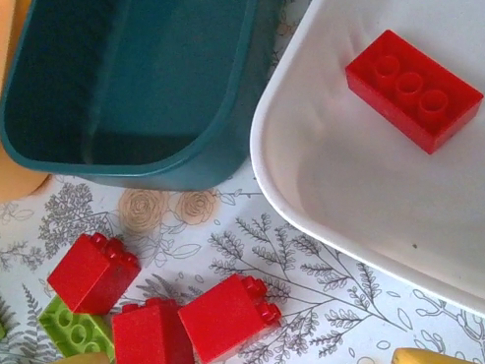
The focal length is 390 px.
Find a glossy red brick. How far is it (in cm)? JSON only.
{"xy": [428, 103], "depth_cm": 19.0}
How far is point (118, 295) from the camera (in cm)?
25.0
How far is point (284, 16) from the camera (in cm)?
26.2
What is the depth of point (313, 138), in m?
0.22
